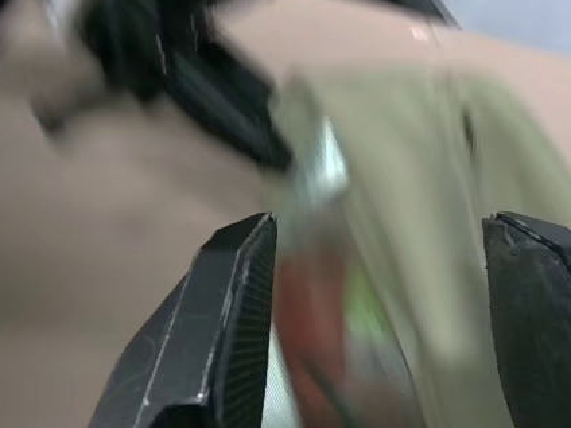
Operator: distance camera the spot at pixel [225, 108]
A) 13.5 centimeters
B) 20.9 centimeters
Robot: B
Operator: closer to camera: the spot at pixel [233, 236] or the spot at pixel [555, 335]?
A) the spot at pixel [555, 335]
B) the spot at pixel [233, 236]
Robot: A
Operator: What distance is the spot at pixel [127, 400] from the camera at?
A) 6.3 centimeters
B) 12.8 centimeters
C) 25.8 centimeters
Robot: A
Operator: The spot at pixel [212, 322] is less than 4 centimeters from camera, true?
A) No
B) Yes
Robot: A
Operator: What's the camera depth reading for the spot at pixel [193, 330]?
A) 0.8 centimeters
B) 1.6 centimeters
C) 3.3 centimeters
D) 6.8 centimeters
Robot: D
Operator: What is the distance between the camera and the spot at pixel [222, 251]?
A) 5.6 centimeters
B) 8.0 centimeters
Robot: B
